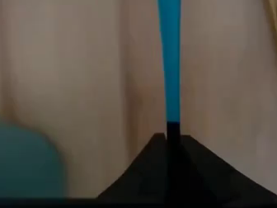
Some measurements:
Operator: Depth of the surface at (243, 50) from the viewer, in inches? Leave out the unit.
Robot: 5.2
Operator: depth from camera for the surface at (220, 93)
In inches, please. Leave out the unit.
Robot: 5.4
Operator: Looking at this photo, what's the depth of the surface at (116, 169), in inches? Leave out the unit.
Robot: 6.2
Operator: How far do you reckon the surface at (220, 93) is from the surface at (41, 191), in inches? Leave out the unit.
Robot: 4.1
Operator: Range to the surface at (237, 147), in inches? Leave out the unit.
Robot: 5.5
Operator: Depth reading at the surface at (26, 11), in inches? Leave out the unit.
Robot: 6.2
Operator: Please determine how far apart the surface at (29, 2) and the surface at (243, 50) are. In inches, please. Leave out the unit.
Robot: 4.8
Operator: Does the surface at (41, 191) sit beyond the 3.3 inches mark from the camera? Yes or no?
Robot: yes
